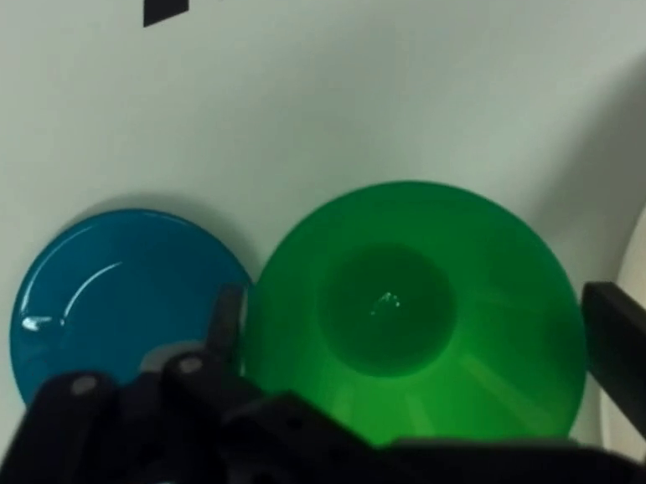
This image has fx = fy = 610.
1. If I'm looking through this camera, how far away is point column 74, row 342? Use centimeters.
The depth is 22.5 centimeters.
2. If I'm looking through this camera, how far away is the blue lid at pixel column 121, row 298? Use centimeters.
The depth is 22.4 centimeters.
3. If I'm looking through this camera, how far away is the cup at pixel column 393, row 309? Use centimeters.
The depth is 15.6 centimeters.
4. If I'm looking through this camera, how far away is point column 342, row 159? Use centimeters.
The depth is 22.0 centimeters.
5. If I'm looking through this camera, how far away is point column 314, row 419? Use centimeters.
The depth is 9.4 centimeters.
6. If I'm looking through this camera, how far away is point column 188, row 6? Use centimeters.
The depth is 22.6 centimeters.
